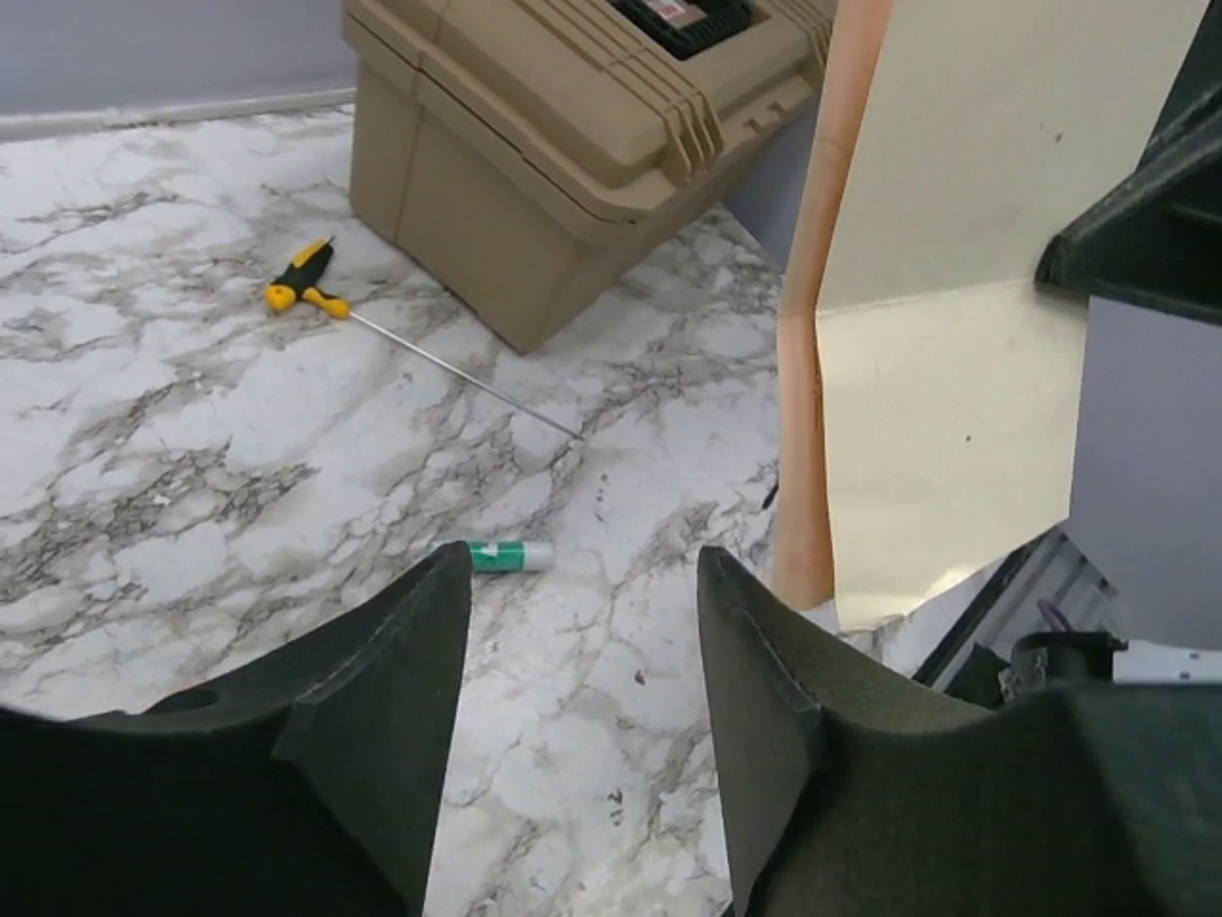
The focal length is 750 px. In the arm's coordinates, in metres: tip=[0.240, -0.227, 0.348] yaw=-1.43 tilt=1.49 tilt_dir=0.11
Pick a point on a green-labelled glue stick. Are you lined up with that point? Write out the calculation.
Green-labelled glue stick: at (489, 554)
Going straight down, the gripper lands at: (363, 832)
Error right in the image ~ 0.048 m
Error up in the image ~ 0.167 m
Image right, in the arm's axes = (cos(yaw), sin(yaw)) = (cos(-1.43), sin(-1.43)) = (0.140, -0.990)
Image up, in the arm's axes = (-sin(yaw), cos(yaw)) = (0.990, 0.140)
Move = error right * image right + error up * image up = 0.048 * (0.140, -0.990) + 0.167 * (0.990, 0.140) = (0.172, -0.024) m
New position = tip + move = (0.240, -0.227) + (0.172, -0.024) = (0.412, -0.251) m
Distance to move = sqrt(0.172**2 + (-0.024)**2) = 0.174 m
Lined up (within 0.02 m)? 0.174 >= 0.02, so no
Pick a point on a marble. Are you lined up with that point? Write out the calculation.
Marble: at (226, 472)
Going straight down, the gripper lands at: (363, 832)
Error right in the image ~ -0.121 m
Error up in the image ~ 0.198 m
Image right, in the arm's axes = (cos(yaw), sin(yaw)) = (cos(-1.43), sin(-1.43)) = (0.140, -0.990)
Image up, in the arm's axes = (-sin(yaw), cos(yaw)) = (0.990, 0.140)
Move = error right * image right + error up * image up = -0.121 * (0.140, -0.990) + 0.198 * (0.990, 0.140) = (0.179, 0.148) m
New position = tip + move = (0.240, -0.227) + (0.179, 0.148) = (0.419, -0.079) m
Distance to move = sqrt(0.179**2 + 0.148**2) = 0.232 m
Lined up (within 0.02 m)? 0.232 >= 0.02, so no
